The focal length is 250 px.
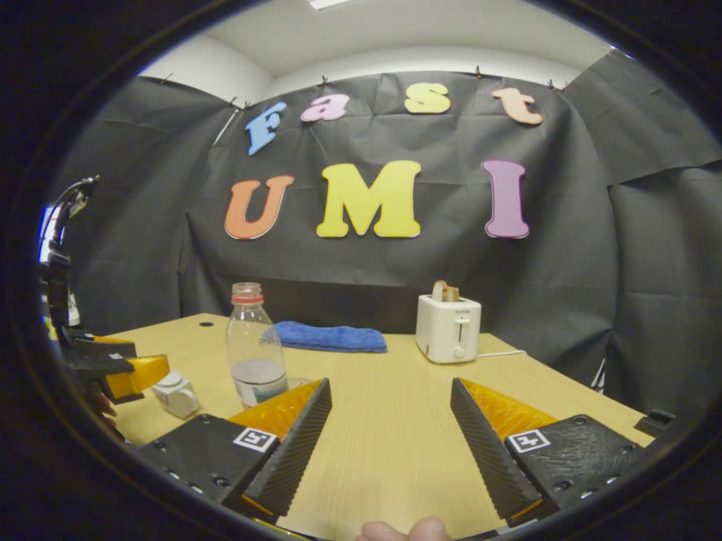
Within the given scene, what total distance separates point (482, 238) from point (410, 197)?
10.88 inches

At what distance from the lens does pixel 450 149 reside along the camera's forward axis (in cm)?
75.4

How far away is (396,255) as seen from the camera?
77.6 cm

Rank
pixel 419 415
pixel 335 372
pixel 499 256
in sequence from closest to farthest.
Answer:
pixel 419 415, pixel 335 372, pixel 499 256

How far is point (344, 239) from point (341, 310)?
10.55 inches

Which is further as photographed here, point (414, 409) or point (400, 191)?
point (400, 191)

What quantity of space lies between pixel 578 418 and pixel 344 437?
0.280m

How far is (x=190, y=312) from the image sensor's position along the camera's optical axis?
2.906ft

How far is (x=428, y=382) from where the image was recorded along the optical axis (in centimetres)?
41.9

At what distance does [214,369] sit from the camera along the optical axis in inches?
15.87

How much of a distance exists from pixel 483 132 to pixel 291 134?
2.620 feet

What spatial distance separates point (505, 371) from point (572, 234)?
22.16 inches

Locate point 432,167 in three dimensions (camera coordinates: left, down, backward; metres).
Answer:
(-0.234, -0.411, -0.764)

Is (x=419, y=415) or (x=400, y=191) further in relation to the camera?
(x=400, y=191)

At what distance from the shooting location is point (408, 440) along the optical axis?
23.4 centimetres

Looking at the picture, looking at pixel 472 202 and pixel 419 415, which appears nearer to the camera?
pixel 419 415

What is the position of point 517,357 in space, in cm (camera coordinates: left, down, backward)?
(-41.1, 25.4, -52.1)

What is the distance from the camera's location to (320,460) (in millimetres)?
193

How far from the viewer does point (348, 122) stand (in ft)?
2.799

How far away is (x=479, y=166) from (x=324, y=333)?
78.8 cm

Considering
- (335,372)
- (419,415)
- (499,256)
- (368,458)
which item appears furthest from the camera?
(499,256)

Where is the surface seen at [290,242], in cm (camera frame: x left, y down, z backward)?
(25.1, -11.8, -85.7)

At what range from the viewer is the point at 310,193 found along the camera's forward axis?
2.855ft
